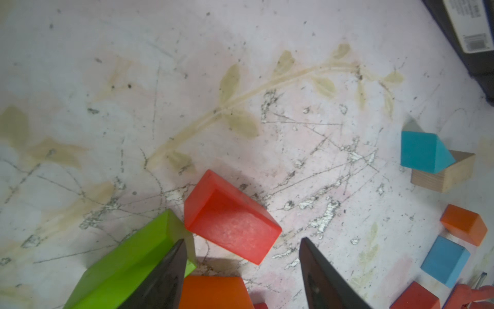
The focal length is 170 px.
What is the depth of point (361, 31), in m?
0.15
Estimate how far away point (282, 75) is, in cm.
13.0
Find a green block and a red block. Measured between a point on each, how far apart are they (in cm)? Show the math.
Green block: pixel (129, 265), depth: about 8.9 cm
Red block: pixel (230, 225), depth: about 10.6 cm
Offset across the image: about 5.2 cm
Depth offset = 10.6 - 8.9 = 1.7 cm
Distance = sqrt(offset across the image^2 + depth offset^2) = sqrt(5.2^2 + 1.7^2) = 5.5 cm
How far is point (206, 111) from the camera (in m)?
0.12
